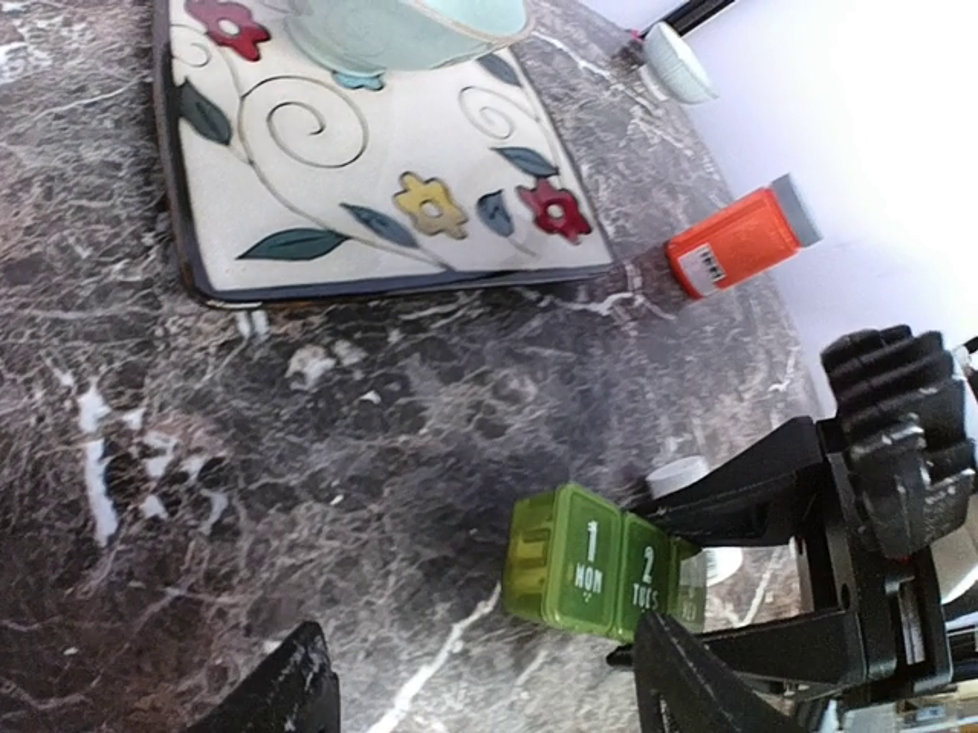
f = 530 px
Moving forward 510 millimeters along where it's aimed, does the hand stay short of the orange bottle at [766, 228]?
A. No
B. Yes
A. No
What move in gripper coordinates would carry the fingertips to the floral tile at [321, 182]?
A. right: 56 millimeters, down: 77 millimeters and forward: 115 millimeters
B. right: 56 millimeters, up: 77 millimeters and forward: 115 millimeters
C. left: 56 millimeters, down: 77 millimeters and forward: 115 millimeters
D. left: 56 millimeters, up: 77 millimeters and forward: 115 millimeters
D. left: 56 millimeters, up: 77 millimeters and forward: 115 millimeters
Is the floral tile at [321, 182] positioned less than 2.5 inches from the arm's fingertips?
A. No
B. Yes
A. No
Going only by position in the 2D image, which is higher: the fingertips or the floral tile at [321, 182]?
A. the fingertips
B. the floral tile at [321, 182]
B. the floral tile at [321, 182]
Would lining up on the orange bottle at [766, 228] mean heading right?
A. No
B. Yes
B. Yes
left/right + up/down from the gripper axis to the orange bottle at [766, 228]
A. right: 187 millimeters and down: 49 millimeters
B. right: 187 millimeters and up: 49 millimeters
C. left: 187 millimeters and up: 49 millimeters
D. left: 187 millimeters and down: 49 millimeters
B. right: 187 millimeters and up: 49 millimeters
